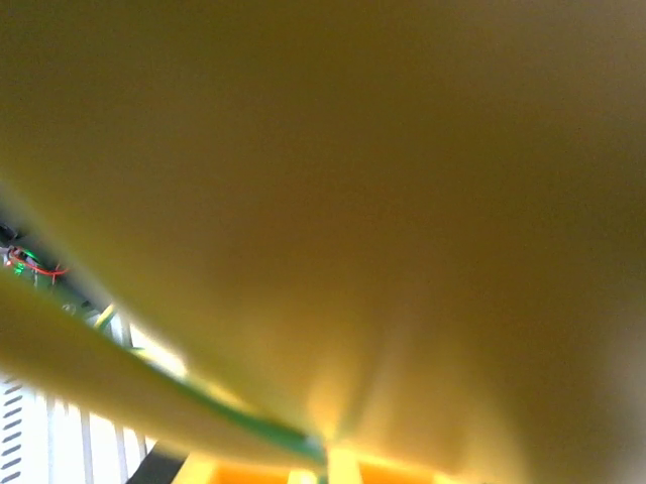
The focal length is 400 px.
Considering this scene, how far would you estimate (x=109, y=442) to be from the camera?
0.328 m

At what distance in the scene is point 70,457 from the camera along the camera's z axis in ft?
1.076

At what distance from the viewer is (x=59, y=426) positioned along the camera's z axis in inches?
13.51

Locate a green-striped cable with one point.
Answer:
(253, 426)

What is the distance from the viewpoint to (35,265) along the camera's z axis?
399 millimetres
